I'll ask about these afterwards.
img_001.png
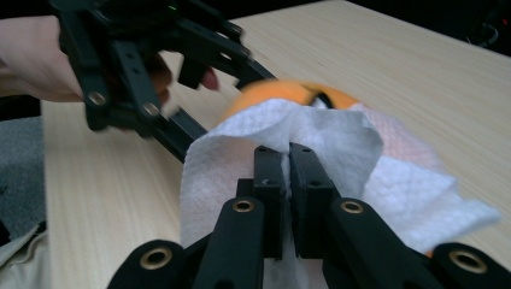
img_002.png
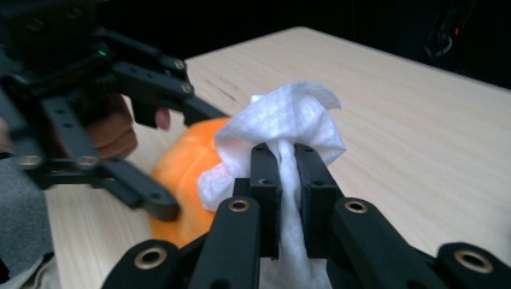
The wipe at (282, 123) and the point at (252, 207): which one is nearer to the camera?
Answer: The point at (252, 207).
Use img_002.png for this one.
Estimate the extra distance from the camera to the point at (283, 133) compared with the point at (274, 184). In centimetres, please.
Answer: Roughly 2.3 cm.
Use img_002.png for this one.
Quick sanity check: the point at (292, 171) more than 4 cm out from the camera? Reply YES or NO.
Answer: YES.
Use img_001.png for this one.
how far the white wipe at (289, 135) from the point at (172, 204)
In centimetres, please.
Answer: Roughly 13.5 cm.
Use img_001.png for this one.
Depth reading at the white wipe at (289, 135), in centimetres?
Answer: Roughly 11.2 cm.
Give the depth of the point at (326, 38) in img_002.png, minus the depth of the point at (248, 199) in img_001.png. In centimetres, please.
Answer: 53.9 cm.
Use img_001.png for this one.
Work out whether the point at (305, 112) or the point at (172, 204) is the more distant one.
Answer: The point at (172, 204).
